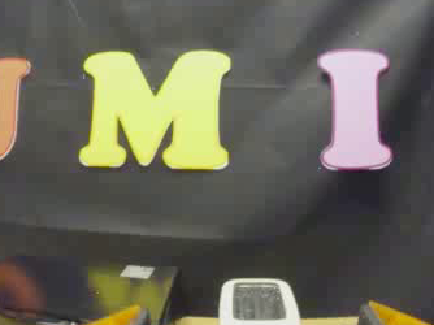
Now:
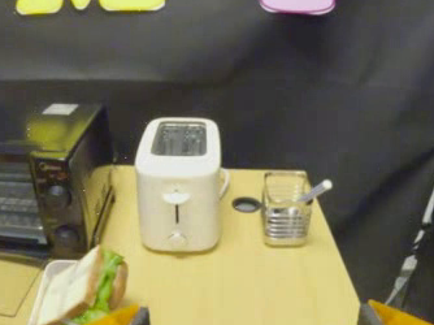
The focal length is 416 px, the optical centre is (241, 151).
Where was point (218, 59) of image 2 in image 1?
[282, 217]
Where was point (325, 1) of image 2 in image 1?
[383, 156]
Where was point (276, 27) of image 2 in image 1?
[337, 183]
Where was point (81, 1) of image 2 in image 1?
[144, 157]
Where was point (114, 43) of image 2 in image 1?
[178, 200]
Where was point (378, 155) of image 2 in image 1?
out of view
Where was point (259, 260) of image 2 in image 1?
out of view
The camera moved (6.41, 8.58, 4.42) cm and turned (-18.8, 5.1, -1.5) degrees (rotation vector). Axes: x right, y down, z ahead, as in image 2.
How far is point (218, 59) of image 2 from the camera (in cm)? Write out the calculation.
In image 1: (282, 217)
Lens distortion: too large to triangulate
Estimated depth ≈ 93.4 cm
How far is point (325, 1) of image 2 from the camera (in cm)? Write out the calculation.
In image 1: (383, 156)
Lens distortion: too large to triangulate
Estimated depth ≈ 88.9 cm
